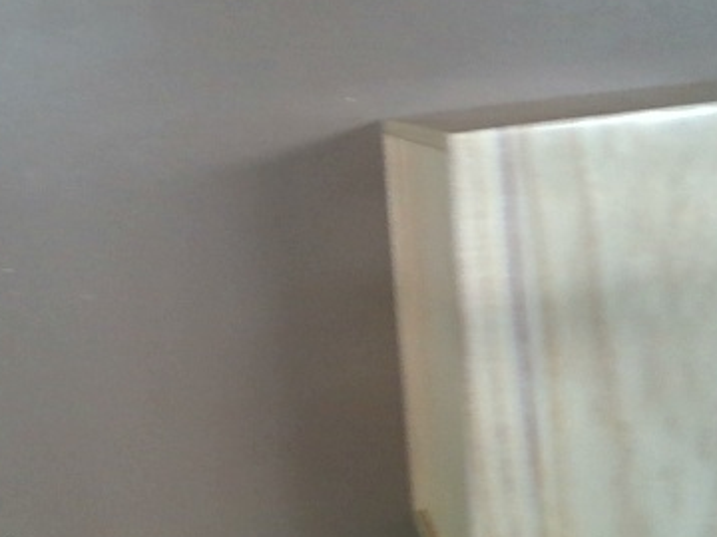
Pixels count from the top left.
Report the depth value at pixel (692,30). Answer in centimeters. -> Roughly 62.8 cm
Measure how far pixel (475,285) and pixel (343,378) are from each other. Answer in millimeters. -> Roughly 250 mm
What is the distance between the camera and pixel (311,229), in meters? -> Roughly 0.617 m
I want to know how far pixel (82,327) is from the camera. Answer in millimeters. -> Roughly 607 mm
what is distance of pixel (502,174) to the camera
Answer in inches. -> Roughly 16.2 in
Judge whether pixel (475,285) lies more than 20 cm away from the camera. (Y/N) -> Y
